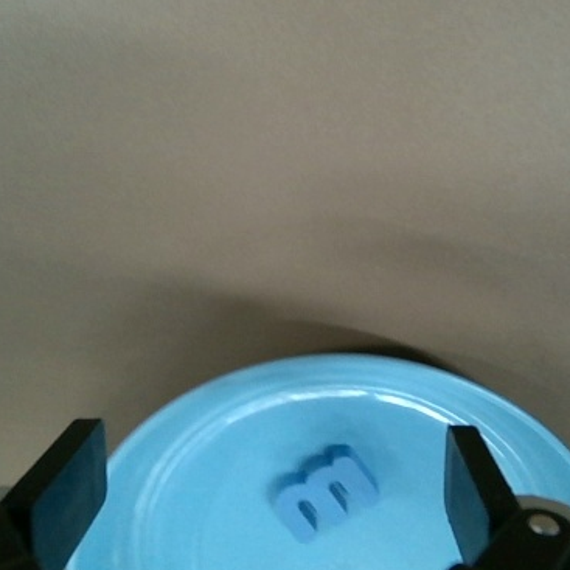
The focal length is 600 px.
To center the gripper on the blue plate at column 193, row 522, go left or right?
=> left
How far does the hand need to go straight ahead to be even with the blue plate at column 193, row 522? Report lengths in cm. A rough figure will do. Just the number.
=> 6
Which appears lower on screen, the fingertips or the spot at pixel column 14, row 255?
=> the fingertips
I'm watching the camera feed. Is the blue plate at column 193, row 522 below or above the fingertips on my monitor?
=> below
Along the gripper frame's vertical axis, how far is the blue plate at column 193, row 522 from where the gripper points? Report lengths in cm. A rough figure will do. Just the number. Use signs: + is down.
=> 6
